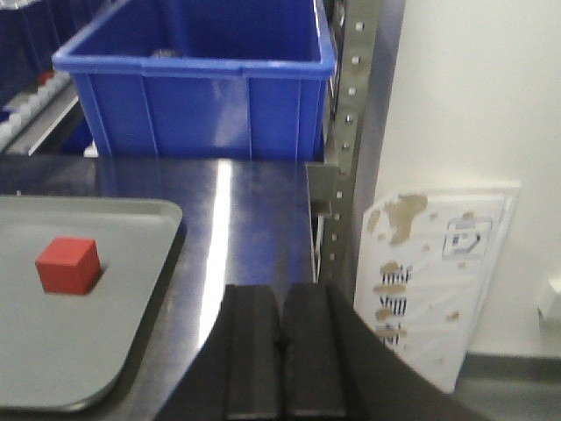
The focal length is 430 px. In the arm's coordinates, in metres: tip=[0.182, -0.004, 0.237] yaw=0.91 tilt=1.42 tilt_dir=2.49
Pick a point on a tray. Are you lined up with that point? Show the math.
Tray: at (65, 344)
Where the gripper would land, going straight down: (280, 304)
Offset right in the image ~ -0.163 m
Offset up in the image ~ 0.141 m (measured in the arm's xy plane; from this camera angle, the point appears below the landing spot)
Image right, in the arm's axes = (cos(yaw), sin(yaw)) = (cos(0.91), sin(0.91)) = (0.614, 0.790)
Image up, in the arm's axes = (-sin(yaw), cos(yaw)) = (-0.790, 0.614)
Move = offset right * image right + offset up * image up = -0.163 * (0.614, 0.790) + 0.141 * (-0.790, 0.614) = (-0.211, -0.042) m
Goal = tip + move = (0.182, -0.004) + (-0.211, -0.042) = (-0.029, -0.046) m
Distance to move = sqrt((-0.211)**2 + (-0.042)**2) = 0.215 m
Lined up (within 0.02 m)? 0.215 >= 0.02, so no
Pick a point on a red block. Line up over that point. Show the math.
Red block: at (68, 267)
Where the gripper would land, going straight down: (280, 304)
Offset right in the image ~ -0.172 m
Offset up in the image ~ 0.190 m
Image right, in the arm's axes = (cos(yaw), sin(yaw)) = (cos(0.91), sin(0.91)) = (0.614, 0.790)
Image up, in the arm's axes = (-sin(yaw), cos(yaw)) = (-0.790, 0.614)
Move = offset right * image right + offset up * image up = -0.172 * (0.614, 0.790) + 0.190 * (-0.790, 0.614) = (-0.256, -0.019) m
Goal = tip + move = (0.182, -0.004) + (-0.256, -0.019) = (-0.074, -0.023) m
Distance to move = sqrt((-0.256)**2 + (-0.019)**2) = 0.257 m
Lined up before the move (within 0.02 m)? 0.257 >= 0.02, so no
